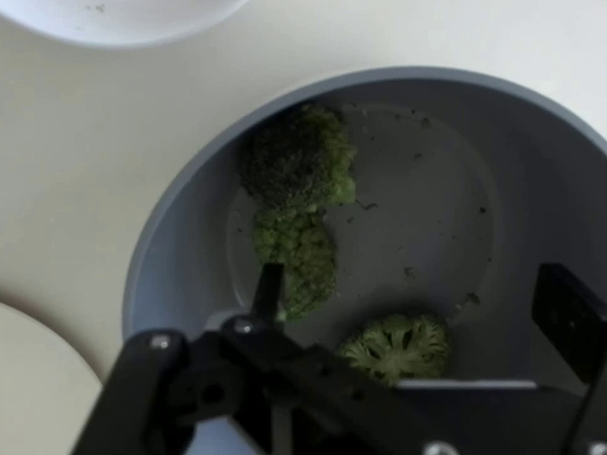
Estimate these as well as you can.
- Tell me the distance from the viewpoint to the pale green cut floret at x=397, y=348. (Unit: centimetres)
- 26.5 cm
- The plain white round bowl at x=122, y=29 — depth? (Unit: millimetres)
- 205 mm
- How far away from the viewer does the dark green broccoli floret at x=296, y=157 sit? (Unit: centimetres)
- 20.8 cm
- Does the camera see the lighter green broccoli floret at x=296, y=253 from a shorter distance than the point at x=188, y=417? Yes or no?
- no
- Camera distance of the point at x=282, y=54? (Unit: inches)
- 9.8 in
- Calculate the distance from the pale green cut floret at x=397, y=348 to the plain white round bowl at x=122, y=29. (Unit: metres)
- 0.213 m
